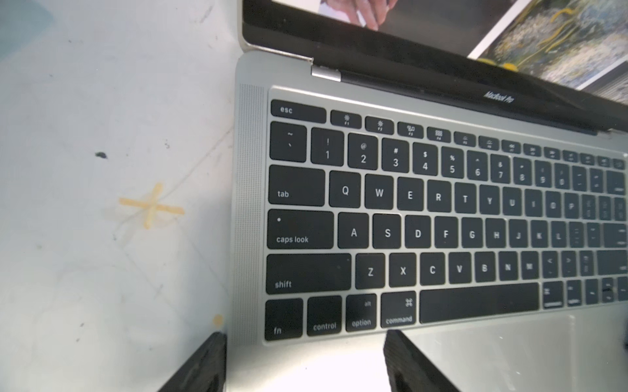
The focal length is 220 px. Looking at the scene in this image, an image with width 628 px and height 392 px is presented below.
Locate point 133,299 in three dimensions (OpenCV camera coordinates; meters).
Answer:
(-0.072, 0.035, 0.091)

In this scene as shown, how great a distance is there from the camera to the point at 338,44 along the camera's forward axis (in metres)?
0.099

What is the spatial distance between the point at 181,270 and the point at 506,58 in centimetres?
18.5

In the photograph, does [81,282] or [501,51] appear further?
[501,51]

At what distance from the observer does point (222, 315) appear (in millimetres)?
100

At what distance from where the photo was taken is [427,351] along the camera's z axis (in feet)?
0.395

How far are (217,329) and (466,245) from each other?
0.139m

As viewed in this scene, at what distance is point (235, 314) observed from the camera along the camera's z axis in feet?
0.306

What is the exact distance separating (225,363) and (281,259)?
0.146ft

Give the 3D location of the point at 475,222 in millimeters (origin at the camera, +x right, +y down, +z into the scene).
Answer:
(100, 7, 130)

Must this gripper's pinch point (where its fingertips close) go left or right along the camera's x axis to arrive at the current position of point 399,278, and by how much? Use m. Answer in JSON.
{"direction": "right", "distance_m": 0.048}

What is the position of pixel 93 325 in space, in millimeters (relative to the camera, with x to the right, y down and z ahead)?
(-86, 43, 88)

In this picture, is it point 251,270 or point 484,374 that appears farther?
point 484,374

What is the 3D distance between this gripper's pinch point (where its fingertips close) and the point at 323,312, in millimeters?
12

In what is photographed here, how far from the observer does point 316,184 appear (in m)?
0.104

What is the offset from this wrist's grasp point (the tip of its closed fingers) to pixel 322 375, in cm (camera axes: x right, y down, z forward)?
(0.7, 2.3, 0.9)

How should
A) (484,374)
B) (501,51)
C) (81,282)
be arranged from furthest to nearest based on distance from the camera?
(484,374), (501,51), (81,282)

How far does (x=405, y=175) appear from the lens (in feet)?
0.387

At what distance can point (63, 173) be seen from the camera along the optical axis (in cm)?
8.7

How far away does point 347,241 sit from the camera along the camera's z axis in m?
0.108

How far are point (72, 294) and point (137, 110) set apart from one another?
7.4 centimetres

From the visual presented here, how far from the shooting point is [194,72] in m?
0.101

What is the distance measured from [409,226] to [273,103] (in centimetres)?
9.0

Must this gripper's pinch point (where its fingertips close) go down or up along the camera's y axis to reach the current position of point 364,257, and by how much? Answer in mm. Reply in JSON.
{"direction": "up", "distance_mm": 28}

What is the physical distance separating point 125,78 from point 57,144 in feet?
0.118

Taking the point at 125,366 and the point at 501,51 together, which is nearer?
the point at 125,366

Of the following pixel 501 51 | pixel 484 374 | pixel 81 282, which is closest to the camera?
pixel 81 282
